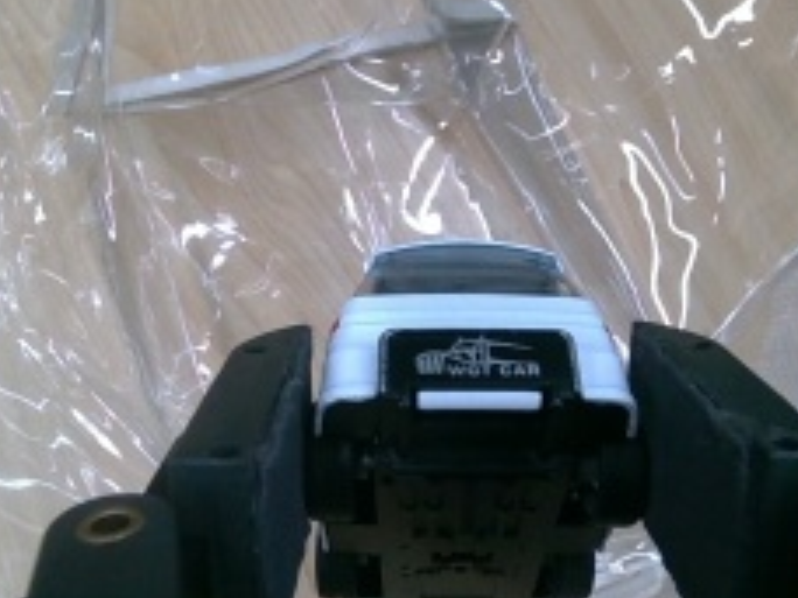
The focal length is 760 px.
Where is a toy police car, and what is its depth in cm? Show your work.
Location: (467, 477)
Edge pixels: (316, 426), (635, 426)
Size in the image = 635 - 316 = 319 px
True size ~ 3.9 cm
Distance = focal length * true size / size in the image = 760 * 3.9 / 319 = 9.3 cm
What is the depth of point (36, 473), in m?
0.250
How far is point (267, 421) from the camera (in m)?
0.078
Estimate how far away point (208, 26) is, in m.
0.315
